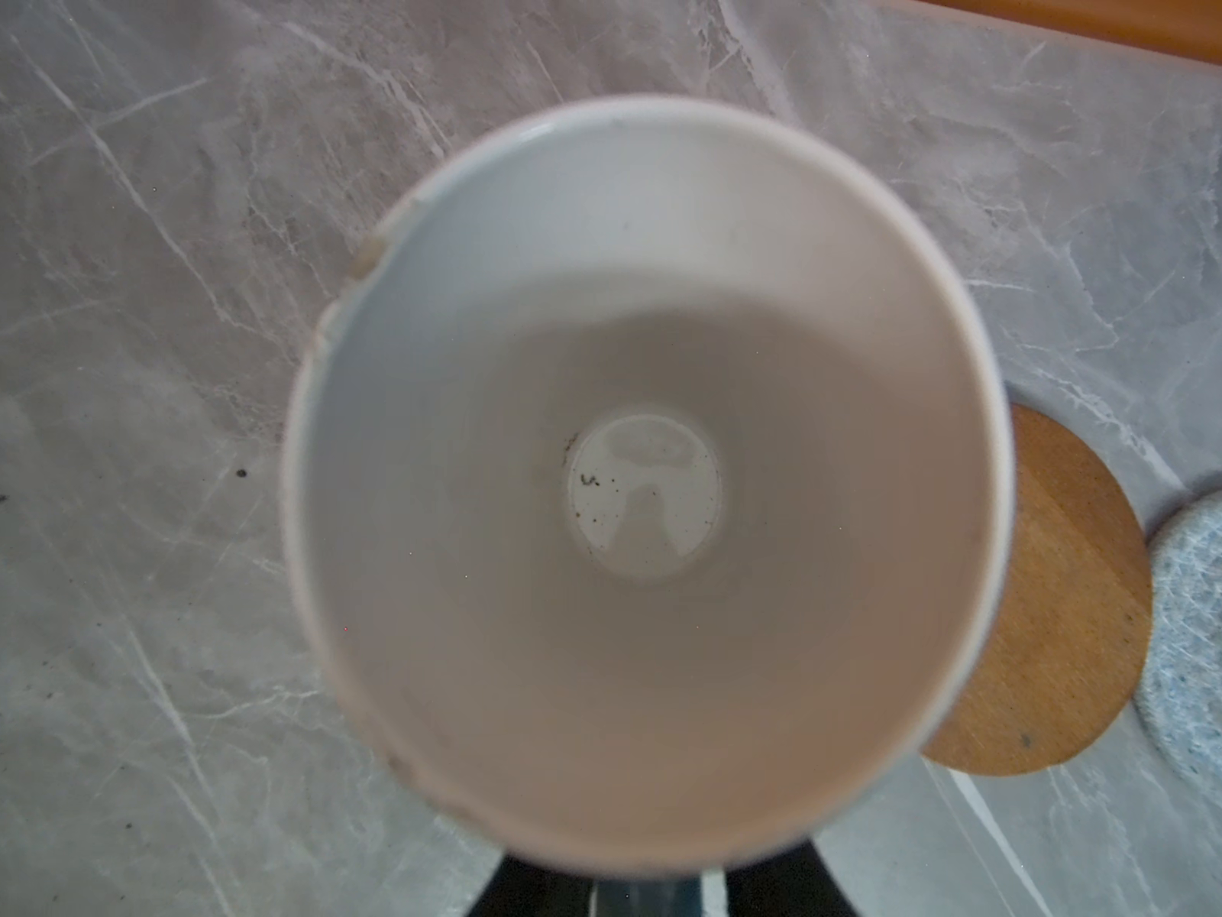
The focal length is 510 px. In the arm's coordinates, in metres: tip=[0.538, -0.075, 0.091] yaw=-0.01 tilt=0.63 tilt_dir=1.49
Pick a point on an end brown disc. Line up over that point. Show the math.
End brown disc: at (1053, 682)
Going straight down, the gripper lands at: (644, 655)
Offset right in the picture ~ 0.127 m
Offset up in the picture ~ -0.008 m
Picture right, in the arm's axes = (cos(yaw), sin(yaw)) = (cos(-0.01), sin(-0.01)) = (1.000, -0.010)
Picture up, in the arm's axes = (-sin(yaw), cos(yaw)) = (0.010, 1.000)
Move = offset right * picture right + offset up * picture up = 0.127 * (1.000, -0.010) + (-0.008) * (0.010, 1.000) = (0.127, -0.009) m
Goal = tip + move = (0.538, -0.075) + (0.127, -0.009) = (0.665, -0.084) m
Distance to move = sqrt(0.127**2 + (-0.009)**2) = 0.127 m
Lined up already (within 0.02 m)? 0.127 >= 0.02, so no
